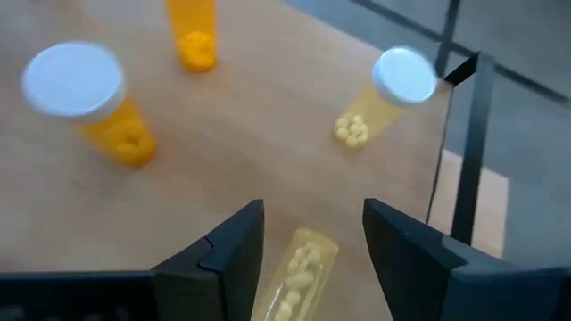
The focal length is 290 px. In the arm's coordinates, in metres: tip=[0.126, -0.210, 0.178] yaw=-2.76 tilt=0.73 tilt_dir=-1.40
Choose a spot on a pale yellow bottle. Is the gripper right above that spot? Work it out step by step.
Pale yellow bottle: at (299, 272)
Spot straight below the gripper: (295, 225)
Offset right in the image: about 0.001 m
Offset up in the image: about -0.023 m
Image right, in the arm's axes = (cos(yaw), sin(yaw)) = (cos(-2.76), sin(-2.76)) = (-0.928, -0.372)
Image up, in the arm's axes = (-sin(yaw), cos(yaw)) = (0.372, -0.928)
Move = offset right * image right + offset up * image up = 0.001 * (-0.928, -0.372) + (-0.023) * (0.372, -0.928) = (-0.009, 0.021) m
Goal = tip + move = (0.126, -0.210) + (-0.009, 0.021) = (0.117, -0.189) m
Distance to move = sqrt((-0.009)^2 + 0.021^2) = 0.023 m
Lined up (within 0.02 m)? 0.023 >= 0.02, so no
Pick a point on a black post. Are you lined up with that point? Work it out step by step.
Black post: at (473, 152)
Spot straight below the gripper: (295, 225)
Offset right in the image: about 0.089 m
Offset up in the image: about 0.036 m
Image right, in the arm's axes = (cos(yaw), sin(yaw)) = (cos(-2.76), sin(-2.76)) = (-0.928, -0.372)
Image up, in the arm's axes = (-sin(yaw), cos(yaw)) = (0.372, -0.928)
Move = offset right * image right + offset up * image up = 0.089 * (-0.928, -0.372) + 0.036 * (0.372, -0.928) = (-0.069, -0.067) m
Goal = tip + move = (0.126, -0.210) + (-0.069, -0.067) = (0.057, -0.277) m
Distance to move = sqrt((-0.069)^2 + (-0.067)^2) = 0.096 m
Lined up (within 0.02 m)? 0.096 >= 0.02, so no
